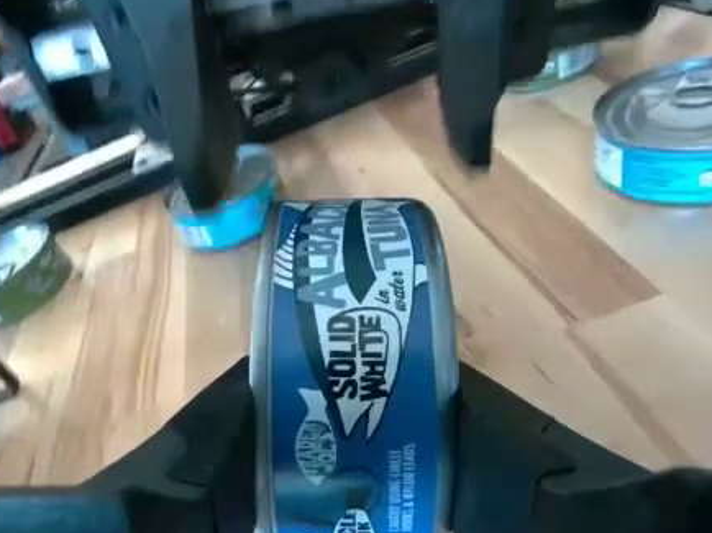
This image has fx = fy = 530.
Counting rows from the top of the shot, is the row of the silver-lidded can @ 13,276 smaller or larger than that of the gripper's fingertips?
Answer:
smaller
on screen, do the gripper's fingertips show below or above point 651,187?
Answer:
below
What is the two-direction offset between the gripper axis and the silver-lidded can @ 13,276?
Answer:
21.6 cm left, then 6.6 cm down
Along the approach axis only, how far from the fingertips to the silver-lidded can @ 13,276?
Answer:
around 26.8 cm
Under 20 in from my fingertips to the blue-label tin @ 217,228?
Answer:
yes
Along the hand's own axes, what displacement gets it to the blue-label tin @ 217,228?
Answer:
6.3 cm left, then 2.7 cm down, then 25.1 cm forward
